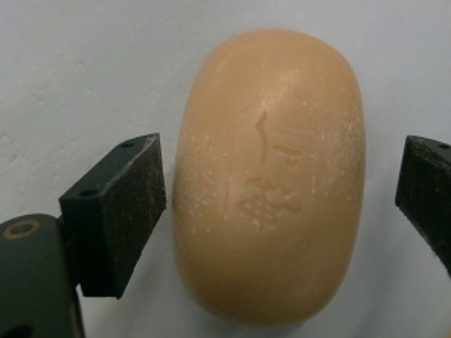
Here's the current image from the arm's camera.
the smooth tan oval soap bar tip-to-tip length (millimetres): 85
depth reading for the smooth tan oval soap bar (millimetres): 80
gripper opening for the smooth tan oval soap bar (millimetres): 50
